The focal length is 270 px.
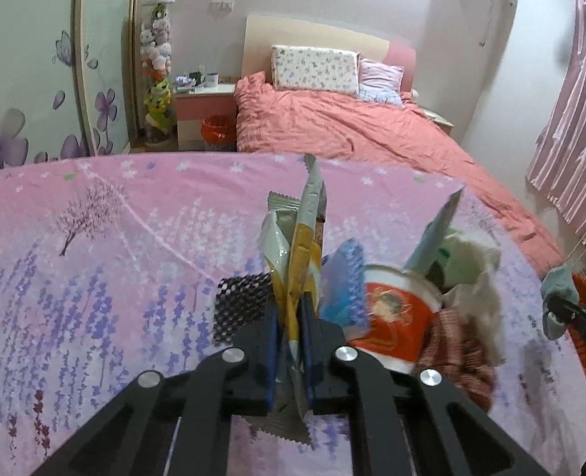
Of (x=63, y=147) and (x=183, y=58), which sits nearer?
(x=63, y=147)

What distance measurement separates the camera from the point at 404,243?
0.972 feet

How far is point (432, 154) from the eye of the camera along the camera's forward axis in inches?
50.53

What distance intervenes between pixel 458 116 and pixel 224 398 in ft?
10.77

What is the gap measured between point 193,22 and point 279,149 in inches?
57.51

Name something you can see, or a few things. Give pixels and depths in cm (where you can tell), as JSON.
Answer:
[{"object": "checked brown cloth", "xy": [460, 356]}, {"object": "blue tissue pack", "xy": [343, 285], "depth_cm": 17.6}, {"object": "red-and-white paper cup", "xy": [394, 320], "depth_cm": 17.2}, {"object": "pink flowered cloth", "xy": [83, 267], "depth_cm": 20.1}, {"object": "yellow-and-white snack wrapper", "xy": [298, 254], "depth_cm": 11.6}]

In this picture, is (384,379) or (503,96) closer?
(384,379)

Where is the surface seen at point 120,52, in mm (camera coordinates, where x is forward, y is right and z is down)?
(1255, -1176, -1268)

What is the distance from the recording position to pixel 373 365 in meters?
0.07

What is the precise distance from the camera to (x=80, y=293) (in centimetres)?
18.2

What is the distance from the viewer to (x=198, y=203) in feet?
0.96

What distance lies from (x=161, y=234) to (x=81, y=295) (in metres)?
0.10

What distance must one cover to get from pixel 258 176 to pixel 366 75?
1.99 m

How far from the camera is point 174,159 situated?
0.36 metres

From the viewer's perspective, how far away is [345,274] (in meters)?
0.18

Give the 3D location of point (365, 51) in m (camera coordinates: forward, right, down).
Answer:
(1.766, 0.591, -1.496)

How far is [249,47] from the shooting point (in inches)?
63.51

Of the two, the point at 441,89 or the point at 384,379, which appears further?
the point at 441,89
